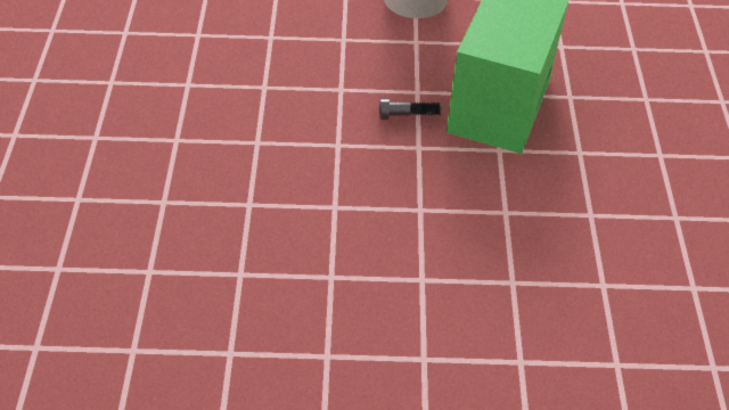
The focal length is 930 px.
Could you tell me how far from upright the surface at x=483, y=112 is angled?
0°.

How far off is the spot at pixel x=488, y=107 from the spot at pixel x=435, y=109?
4 centimeters.

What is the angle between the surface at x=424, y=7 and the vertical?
0°.

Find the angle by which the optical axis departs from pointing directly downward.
40°.

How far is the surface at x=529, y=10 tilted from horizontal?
0°.

